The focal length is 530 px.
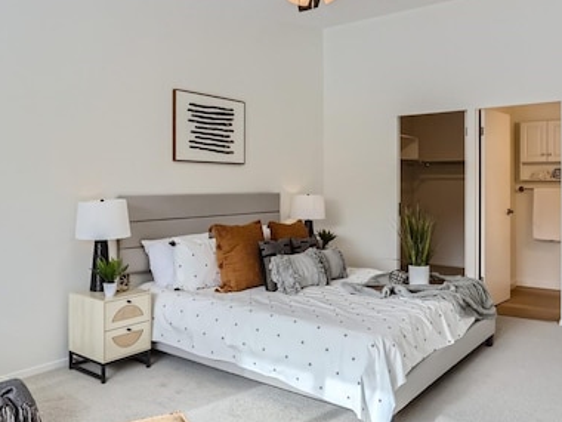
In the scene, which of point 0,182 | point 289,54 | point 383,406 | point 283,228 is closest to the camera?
point 383,406

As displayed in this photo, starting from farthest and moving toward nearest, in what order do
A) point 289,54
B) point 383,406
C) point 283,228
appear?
point 289,54
point 283,228
point 383,406

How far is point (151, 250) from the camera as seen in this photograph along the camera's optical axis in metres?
3.97

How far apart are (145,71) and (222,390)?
8.20 ft

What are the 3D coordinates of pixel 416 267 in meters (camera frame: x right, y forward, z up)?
(0.98, 3.95, -0.40)

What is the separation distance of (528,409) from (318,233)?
2.69 m

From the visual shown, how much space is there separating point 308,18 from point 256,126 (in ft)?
4.14

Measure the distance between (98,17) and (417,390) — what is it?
3332mm

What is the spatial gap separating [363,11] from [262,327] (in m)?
3.47

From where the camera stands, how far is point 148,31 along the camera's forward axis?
4.14 m

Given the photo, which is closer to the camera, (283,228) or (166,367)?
(166,367)

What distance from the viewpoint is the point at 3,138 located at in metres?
3.31

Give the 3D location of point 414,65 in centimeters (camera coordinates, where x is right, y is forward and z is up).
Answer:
(134, 533, 147)

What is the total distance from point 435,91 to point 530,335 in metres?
2.38

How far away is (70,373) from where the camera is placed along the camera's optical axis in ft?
11.6

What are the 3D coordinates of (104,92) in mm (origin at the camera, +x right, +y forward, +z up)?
(-1345, 3863, 900)

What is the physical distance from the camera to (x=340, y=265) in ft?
14.3

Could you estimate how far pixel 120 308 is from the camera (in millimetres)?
3449

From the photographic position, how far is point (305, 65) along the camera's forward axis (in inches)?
224

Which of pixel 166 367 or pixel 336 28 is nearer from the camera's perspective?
pixel 166 367

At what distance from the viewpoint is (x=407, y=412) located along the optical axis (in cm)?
299

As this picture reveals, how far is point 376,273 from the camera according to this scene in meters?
4.61
